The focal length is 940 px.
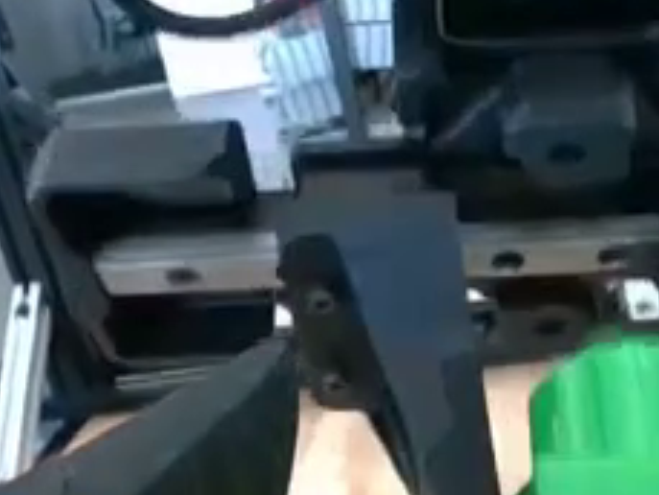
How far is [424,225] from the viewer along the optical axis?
157 millimetres

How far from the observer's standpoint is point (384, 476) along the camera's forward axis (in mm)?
527

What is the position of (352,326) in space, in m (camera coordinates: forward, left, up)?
(0.169, -0.005, -0.014)

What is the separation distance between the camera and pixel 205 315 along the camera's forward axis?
20.8 cm

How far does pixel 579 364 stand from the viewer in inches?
4.84

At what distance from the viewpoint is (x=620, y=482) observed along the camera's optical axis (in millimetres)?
106

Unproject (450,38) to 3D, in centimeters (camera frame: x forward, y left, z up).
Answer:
(16.5, -2.2, 3.7)

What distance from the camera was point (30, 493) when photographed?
74 mm

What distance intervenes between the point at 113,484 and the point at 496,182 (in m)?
0.117

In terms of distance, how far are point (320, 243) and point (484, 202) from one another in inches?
1.47

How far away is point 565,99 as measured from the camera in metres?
0.163

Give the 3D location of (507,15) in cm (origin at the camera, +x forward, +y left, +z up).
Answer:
(15.9, -3.1, 4.1)

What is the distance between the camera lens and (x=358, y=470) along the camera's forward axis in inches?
21.17

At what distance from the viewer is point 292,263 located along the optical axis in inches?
6.46

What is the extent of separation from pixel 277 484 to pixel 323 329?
77mm

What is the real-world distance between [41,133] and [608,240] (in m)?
0.514
